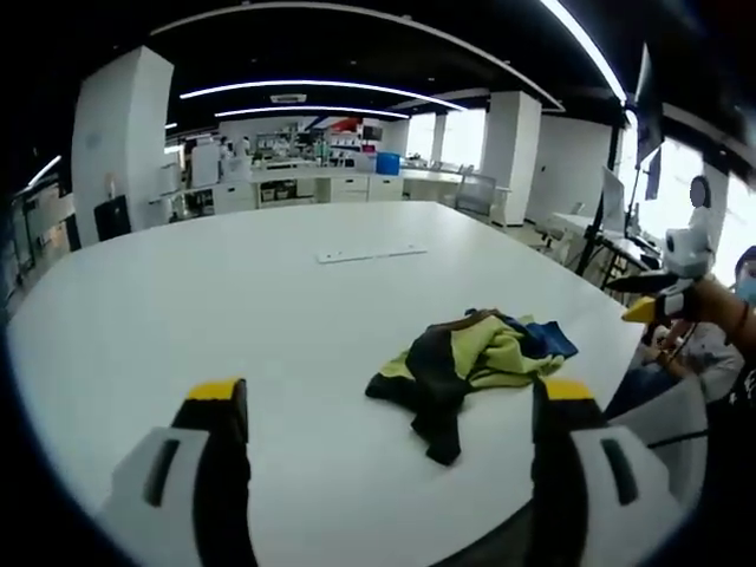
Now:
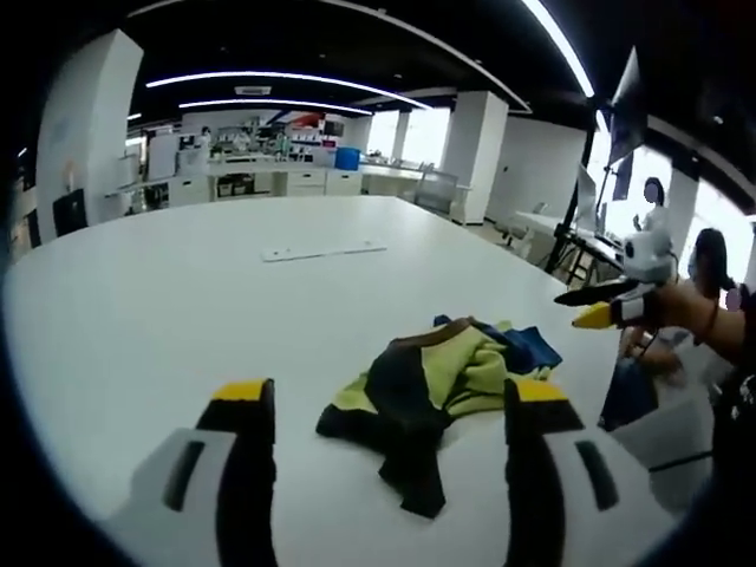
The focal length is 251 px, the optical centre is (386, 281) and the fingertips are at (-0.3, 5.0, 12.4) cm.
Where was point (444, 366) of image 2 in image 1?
[468, 346]
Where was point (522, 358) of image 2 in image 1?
[537, 346]
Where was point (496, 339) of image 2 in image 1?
[515, 328]
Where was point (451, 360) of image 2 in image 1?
[474, 342]
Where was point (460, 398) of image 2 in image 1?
[481, 374]
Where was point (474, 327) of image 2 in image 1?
[495, 317]
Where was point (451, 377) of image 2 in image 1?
[474, 355]
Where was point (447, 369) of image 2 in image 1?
[470, 348]
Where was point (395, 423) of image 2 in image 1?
[427, 388]
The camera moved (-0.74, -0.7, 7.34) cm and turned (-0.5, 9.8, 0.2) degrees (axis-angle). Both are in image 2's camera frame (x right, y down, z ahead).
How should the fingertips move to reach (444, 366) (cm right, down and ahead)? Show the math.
In image 1: (468, 346)
Lens distortion: small
Without the rotation = (468, 346) rotated by (0.5, -9.8, -0.2) degrees = (423, 341)
Shift in y = 341 - 366 = -25 px
Pixels from centre = 341 - 281 = 60 px
Depth = (focal length · move down - pixels from centre · move ahead) / shift = (251 · (-0.7) - 60 · 7.34) / (-25) = (-175.7 - 440.4) / (-25) = -616.1 / (-25) = 24.6 cm
Right of the camera ≈ 6.0 cm
Down from the camera ≈ 8.9 cm
Offset = (right, down, depth) - fingertips = (6.0, 8.9, 24.6) - (-0.3, 5.0, 12.4) = (6.3, 3.9, 12.2) cm
Is that point where the fingertips would close? no
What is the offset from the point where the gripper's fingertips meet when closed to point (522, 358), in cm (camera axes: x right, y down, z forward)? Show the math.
In image 1: (537, 346)
Lens distortion: too large to triangulate
Estimated depth ≈ 27.7 cm
Right of the camera ≈ 17.4 cm
Down from the camera ≈ 9.9 cm
Offset = (right, down, depth) - fingertips = (17.4, 9.9, 27.7) - (-0.3, 5.0, 12.4) = (17.7, 4.9, 15.3) cm
Is that point where the fingertips would close? no
